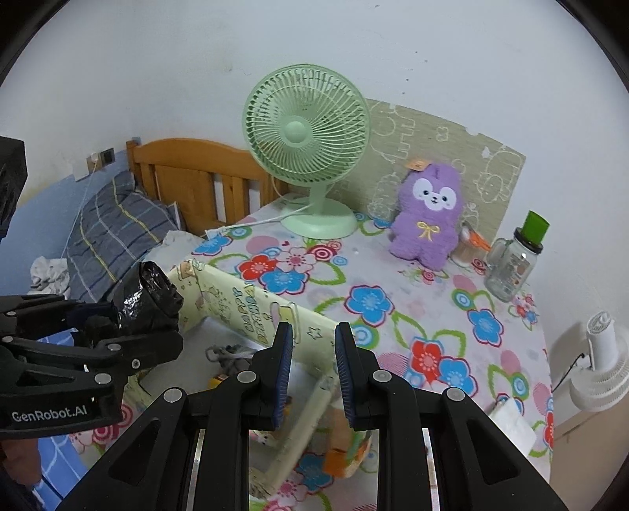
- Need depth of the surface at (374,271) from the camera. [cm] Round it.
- Roughly 42 cm
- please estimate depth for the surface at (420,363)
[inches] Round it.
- Roughly 11 in
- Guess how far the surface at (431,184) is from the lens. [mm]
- Roughly 415 mm
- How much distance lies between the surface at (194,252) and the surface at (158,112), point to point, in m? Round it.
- Roughly 0.80 m
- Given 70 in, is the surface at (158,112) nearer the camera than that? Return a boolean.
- True
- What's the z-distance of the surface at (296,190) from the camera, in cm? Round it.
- Roughly 65 cm
